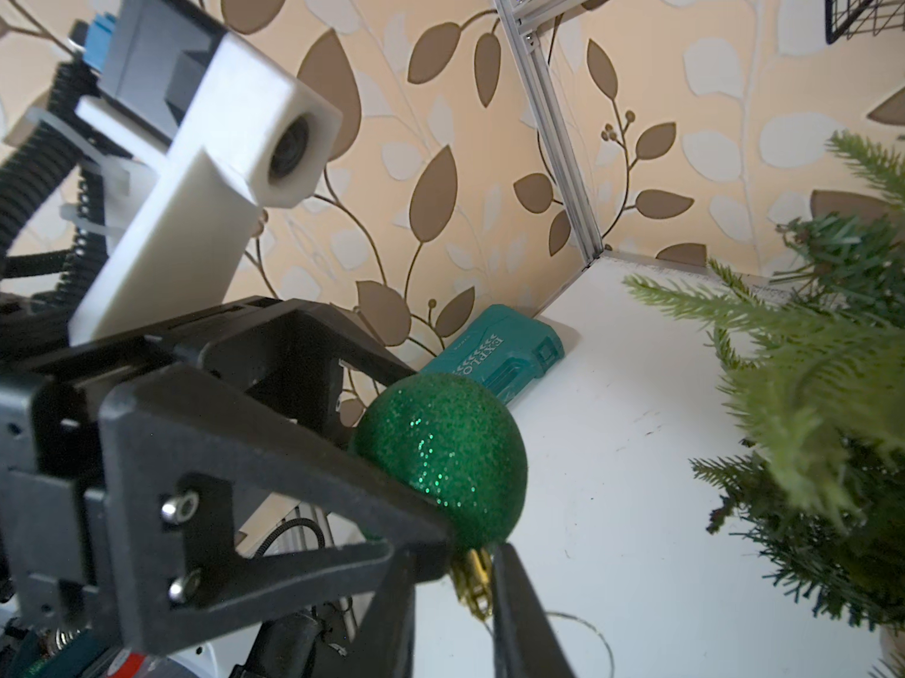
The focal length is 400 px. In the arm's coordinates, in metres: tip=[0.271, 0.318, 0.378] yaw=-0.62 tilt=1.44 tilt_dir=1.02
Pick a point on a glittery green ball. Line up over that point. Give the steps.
Glittery green ball: pixel (442, 455)
Where the gripper would land: below the picture
Offset right in the picture ~ 0.001 m
Offset up in the picture ~ 0.029 m
Picture right, in the arm's axes = (cos(yaw), sin(yaw)) = (cos(-0.62), sin(-0.62)) = (0.814, -0.581)
Picture up, in the arm's axes = (-sin(yaw), cos(yaw)) = (0.581, 0.814)
Move = offset right * picture right + offset up * picture up = 0.001 * (0.814, -0.581) + 0.029 * (0.581, 0.814) = (0.018, 0.023) m
Target = tip + move = (0.271, 0.318) + (0.018, 0.023) = (0.289, 0.341) m
Length of the move = sqrt(0.018**2 + 0.023**2) = 0.029 m
Lined up to begin with (within 0.02 m)? 0.029 >= 0.02, so no
